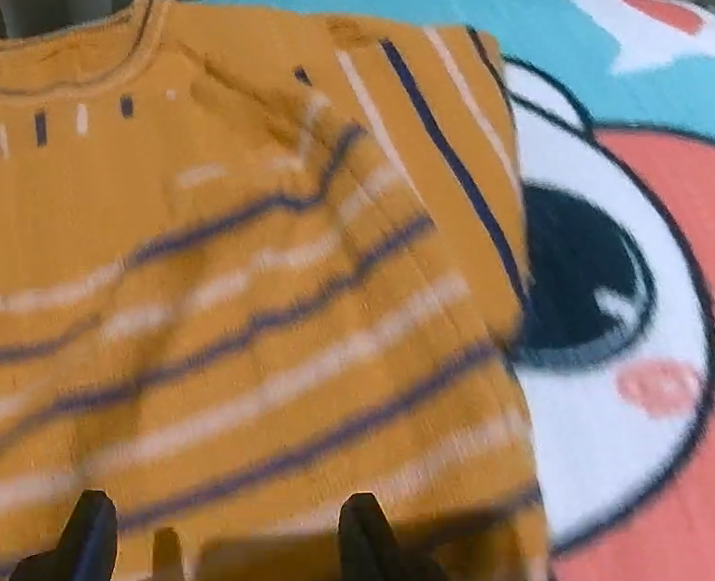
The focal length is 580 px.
Is the gap between the camera and the surface at (245, 414) smaller than 390 millimeters? (yes/no) yes
Is the gap between the camera and the surface at (643, 11) smaller than 100 millimeters? (yes/no) no
Is the gap between the camera and the surface at (516, 559) smaller than 290 millimeters? (yes/no) yes
Is the gap between the camera and the surface at (22, 102) smaller than 510 millimeters? (yes/no) yes
Is the gap between the camera and the surface at (559, 355) smaller than 100 millimeters? (yes/no) no
Is the gap between the camera and the surface at (389, 429) smaller than 300 millimeters? (yes/no) yes
Determine the distance from the surface at (559, 355) to the surface at (22, 102). I need it in millimetres. 280
The surface at (70, 152) is how far from the camera, in millimetres? 217
